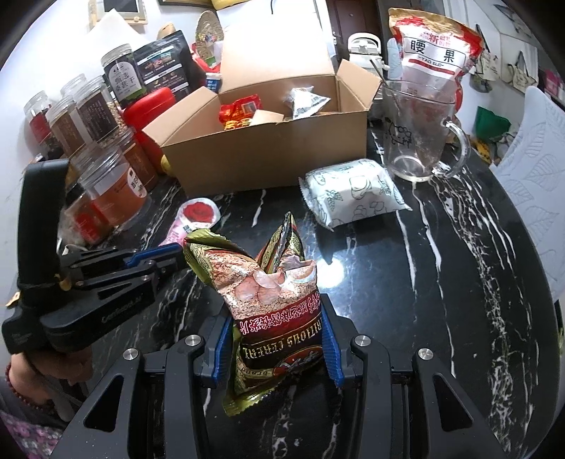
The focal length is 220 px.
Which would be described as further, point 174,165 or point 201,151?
point 174,165

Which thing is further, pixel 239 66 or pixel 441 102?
pixel 239 66

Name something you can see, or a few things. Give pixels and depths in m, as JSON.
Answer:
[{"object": "brown cereal bag", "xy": [271, 300], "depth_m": 0.087}]

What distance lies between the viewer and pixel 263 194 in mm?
253

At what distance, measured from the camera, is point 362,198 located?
17.0cm

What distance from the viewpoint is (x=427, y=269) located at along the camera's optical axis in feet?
0.502

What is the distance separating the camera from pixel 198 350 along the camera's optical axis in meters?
0.070

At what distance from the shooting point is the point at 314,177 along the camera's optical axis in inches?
7.88

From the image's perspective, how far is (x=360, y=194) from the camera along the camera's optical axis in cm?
16.6

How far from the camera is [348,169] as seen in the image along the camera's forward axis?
0.627 ft

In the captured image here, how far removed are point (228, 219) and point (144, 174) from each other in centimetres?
21.0

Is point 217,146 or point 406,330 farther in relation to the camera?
point 217,146

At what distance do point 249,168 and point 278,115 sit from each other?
0.135 metres

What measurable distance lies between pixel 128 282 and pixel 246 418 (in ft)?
0.405

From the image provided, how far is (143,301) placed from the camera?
0.115 metres

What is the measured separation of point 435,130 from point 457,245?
11.6 cm

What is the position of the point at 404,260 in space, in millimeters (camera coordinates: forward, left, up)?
(164, -108, -17)

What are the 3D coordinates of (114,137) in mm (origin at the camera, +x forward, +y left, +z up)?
(239, 255, 162)
